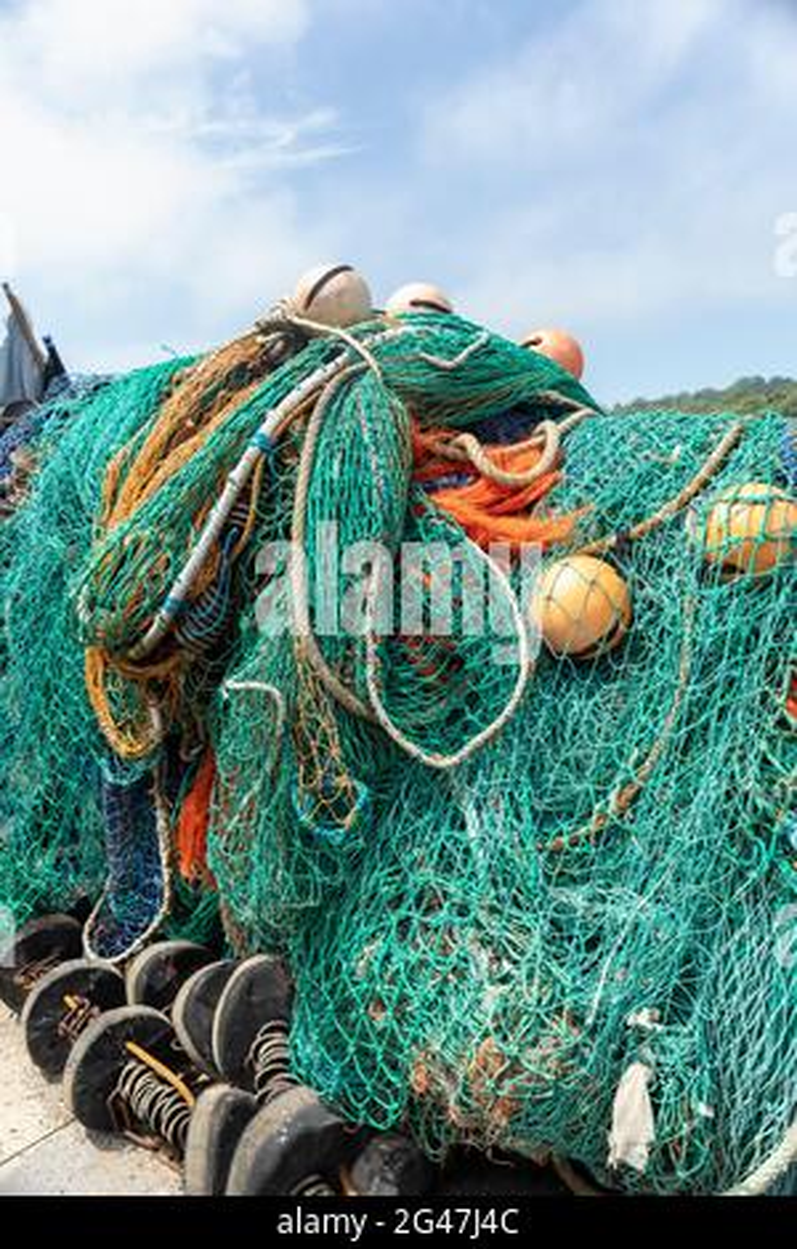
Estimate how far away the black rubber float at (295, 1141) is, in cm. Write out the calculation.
Edges: (239, 1140), (352, 1140)
True span ≈ 24.0 cm
Apparent span = 352 − 239 = 113 px
Focal length ≈ 1080 px
Distance from the camera = focal length × true span ÷ apparent span = 1080 × 24.0 ÷ 113 = 229.4 cm
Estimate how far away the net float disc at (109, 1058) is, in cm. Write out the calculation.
Edges: (153, 1009), (81, 1124)
True span ≈ 36.4 cm
Apparent span = √((153 − 81)² + (1124 − 1009)²) = 136 px
Distance from the camera = focal length × true span ÷ apparent span = 1080 × 36.4 ÷ 136 = 289.1 cm
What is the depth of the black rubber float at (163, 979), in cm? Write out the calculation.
Edges: (188, 941), (129, 1005)
True span ≈ 25.1 cm
Apparent span = √((188 − 129)² + (1005 − 941)²) = 87 px
Distance from the camera = focal length × true span ÷ apparent span = 1080 × 25.1 ÷ 87 = 311.6 cm
